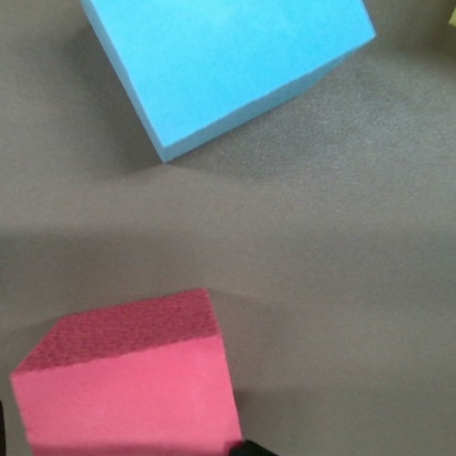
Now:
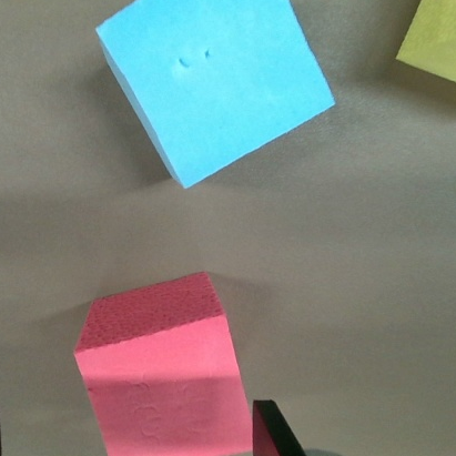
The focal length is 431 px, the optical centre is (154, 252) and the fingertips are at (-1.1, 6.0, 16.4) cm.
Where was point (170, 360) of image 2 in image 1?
[142, 396]
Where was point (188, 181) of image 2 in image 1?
[167, 137]
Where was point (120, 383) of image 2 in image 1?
[71, 424]
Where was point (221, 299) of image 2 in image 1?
[219, 318]
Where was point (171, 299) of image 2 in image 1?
[155, 315]
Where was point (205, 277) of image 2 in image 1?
[203, 294]
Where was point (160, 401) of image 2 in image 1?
[126, 452]
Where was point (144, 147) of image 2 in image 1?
[129, 122]
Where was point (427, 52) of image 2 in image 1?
out of view
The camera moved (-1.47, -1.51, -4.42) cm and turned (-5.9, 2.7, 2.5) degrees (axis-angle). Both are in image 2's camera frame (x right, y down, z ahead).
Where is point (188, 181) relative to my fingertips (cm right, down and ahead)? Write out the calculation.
Same point in image 1: (167, 137)
Lens distortion: small
Without the rotation = (167, 137) rotated by (5.9, -2.7, -2.5) degrees = (141, 88)
Disparity in y = 88 - 181 = -93 px
Pixels from centre = 88 - 252 = -164 px
Depth = (focal length * move down - pixels from centre * move ahead) / disparity = (431 * (-1.51) - (-164) * (-4.42)) / (-93) = (-650.81 - 724.88) / (-93) = -1375.69 / (-93) = 14.8 cm
Right of the camera = (x - centre x) * depth / focal length = (188 - 154) * 14.8 / 431 = 1.2 cm
Down from the camera = (y - centre y) * depth / focal length = (181 - 252) * 14.8 / 431 = -2.4 cm
From the fingertips = (right, down, depth) - fingertips = (1.2, -2.4, 14.8) - (-1.1, 6.0, 16.4) = (2.3, -8.4, -1.6) cm
If I closed now, would that point be between the fingertips? no
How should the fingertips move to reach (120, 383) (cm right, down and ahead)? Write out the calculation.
Same point in image 1: (71, 424)
Lens distortion: small
Without the rotation = (71, 424) rotated by (5.9, -2.7, -2.5) degrees = (60, 380)
Disparity in x = 60 - 120 = -60 px
Pixels from centre = 60 - 154 = -94 px
Depth = (focal length * move right - pixels from centre * move ahead) / disparity = (431 * (-1.47) - (-94) * (-4.42)) / (-60) = (-633.57 - 415.48) / (-60) = -1049.05 / (-60) = 17.5 cm
Right of the camera = (x - centre x) * depth / focal length = (120 - 154) * 17.5 / 431 = -1.4 cm
Down from the camera = (y - centre y) * depth / focal length = (383 - 252) * 17.5 / 431 = 5.3 cm
From the fingertips = (right, down, depth) - fingertips = (-1.4, 5.3, 17.5) - (-1.1, 6.0, 16.4) = (-0.3, -0.7, 1.1) cm
If I closed now, would that point be between the fingertips? maybe
